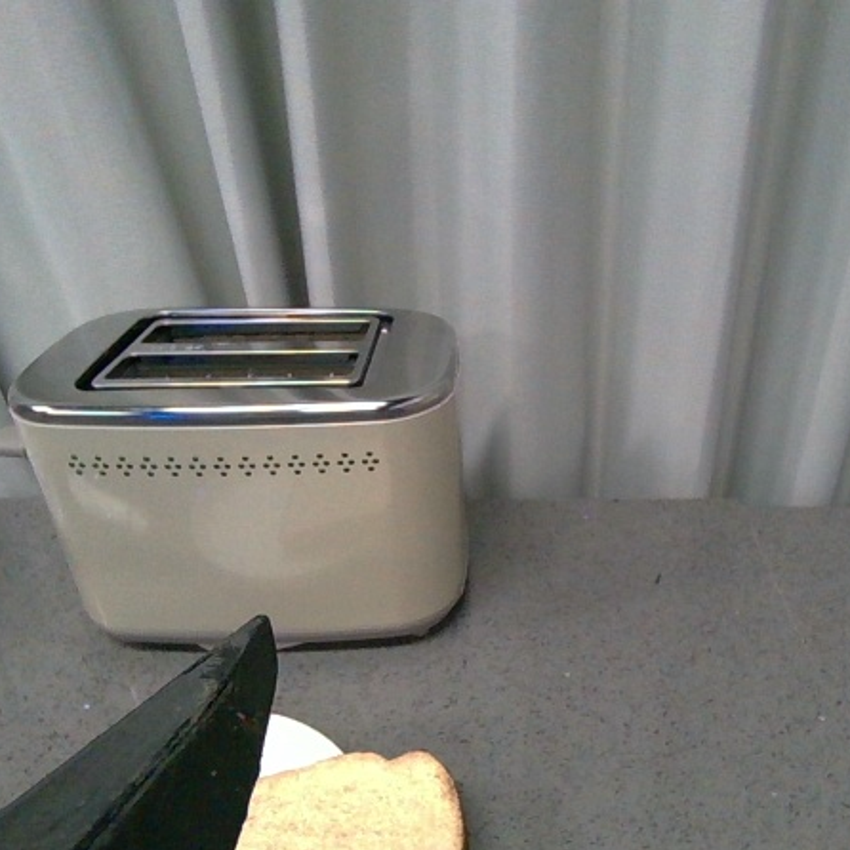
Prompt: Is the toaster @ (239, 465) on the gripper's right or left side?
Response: Left

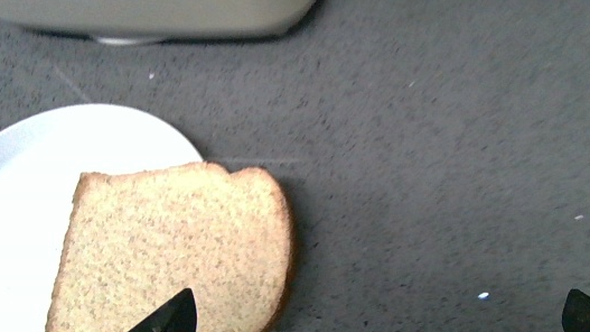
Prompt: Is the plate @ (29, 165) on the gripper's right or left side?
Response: Left

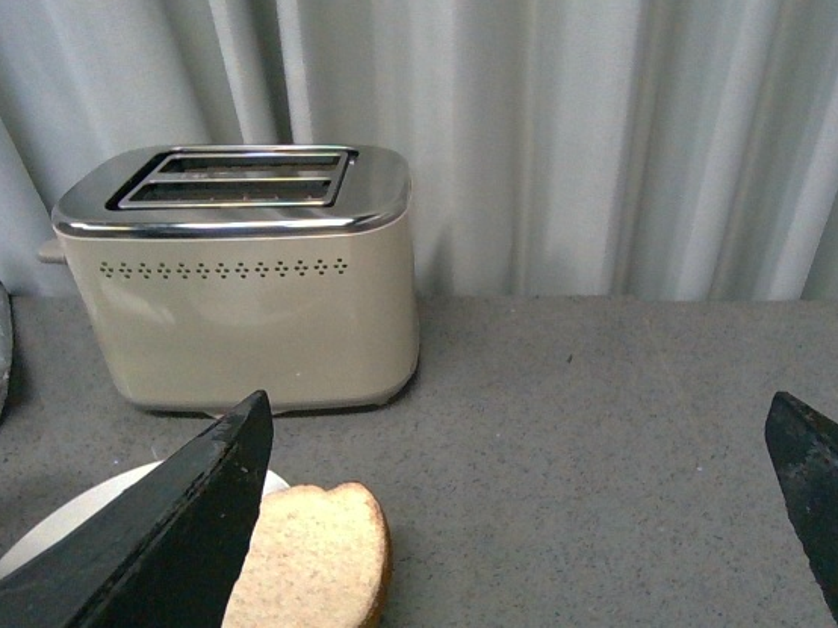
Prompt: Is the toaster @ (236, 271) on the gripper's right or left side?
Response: Left

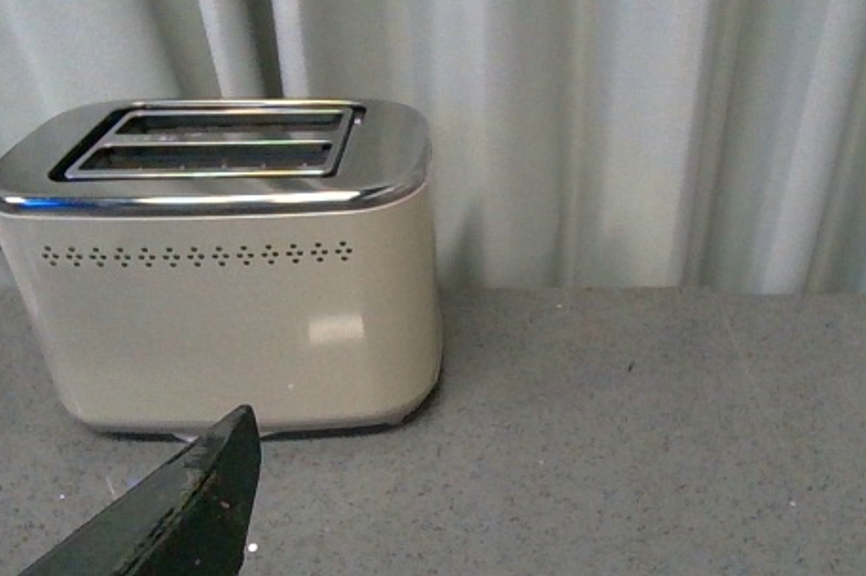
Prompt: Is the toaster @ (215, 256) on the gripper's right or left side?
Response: Left

